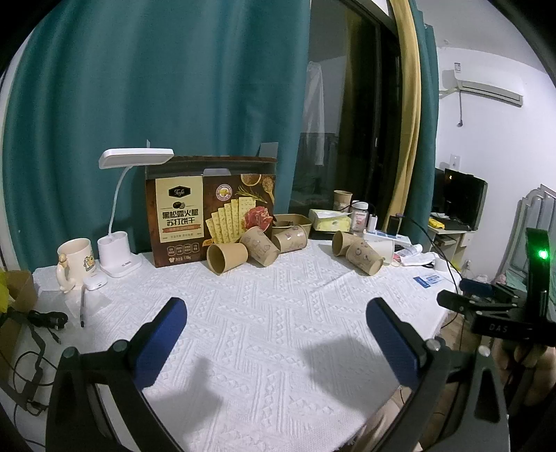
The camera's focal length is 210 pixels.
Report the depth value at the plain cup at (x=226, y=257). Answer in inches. 18.0in.
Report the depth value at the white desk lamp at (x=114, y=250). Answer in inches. 16.1in.
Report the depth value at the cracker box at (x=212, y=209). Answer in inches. 19.4in.
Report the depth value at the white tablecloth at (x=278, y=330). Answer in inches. 13.2in.
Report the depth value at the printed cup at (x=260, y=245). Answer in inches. 20.2in.
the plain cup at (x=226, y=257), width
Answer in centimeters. 6.2cm.
